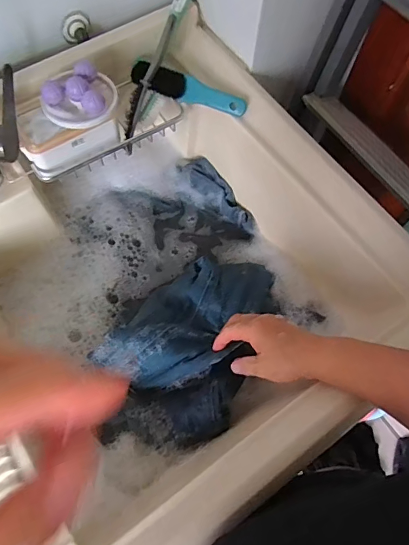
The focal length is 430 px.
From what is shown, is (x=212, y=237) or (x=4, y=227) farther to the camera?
(x=212, y=237)

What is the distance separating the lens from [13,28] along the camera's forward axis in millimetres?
550

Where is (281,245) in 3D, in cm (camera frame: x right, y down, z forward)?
(11.6, -4.1, 64.8)

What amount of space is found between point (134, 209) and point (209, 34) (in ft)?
0.937

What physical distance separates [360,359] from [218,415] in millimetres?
188

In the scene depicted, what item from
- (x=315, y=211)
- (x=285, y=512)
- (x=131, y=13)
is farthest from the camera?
(x=131, y=13)

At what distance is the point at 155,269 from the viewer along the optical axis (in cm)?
66.0

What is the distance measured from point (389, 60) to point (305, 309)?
39.1 centimetres

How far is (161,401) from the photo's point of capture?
22.06 inches

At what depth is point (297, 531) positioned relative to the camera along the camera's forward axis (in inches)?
14.88

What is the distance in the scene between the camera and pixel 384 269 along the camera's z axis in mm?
517

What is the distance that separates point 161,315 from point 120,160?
0.287m

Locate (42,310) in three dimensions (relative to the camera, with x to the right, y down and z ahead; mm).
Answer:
(-237, 55, 623)

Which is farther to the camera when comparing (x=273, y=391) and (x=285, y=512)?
(x=273, y=391)

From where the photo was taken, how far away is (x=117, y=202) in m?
0.700

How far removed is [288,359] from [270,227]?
254 millimetres

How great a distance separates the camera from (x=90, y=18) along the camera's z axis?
0.600 metres

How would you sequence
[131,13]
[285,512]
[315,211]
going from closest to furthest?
[285,512] → [315,211] → [131,13]

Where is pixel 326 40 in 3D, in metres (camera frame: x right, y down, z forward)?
(0.165, -0.315, 0.581)

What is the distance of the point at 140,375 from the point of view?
0.536 meters

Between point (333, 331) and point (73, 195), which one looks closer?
point (333, 331)

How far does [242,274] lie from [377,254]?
0.614 ft

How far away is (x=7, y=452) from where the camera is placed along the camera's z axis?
0.432 meters
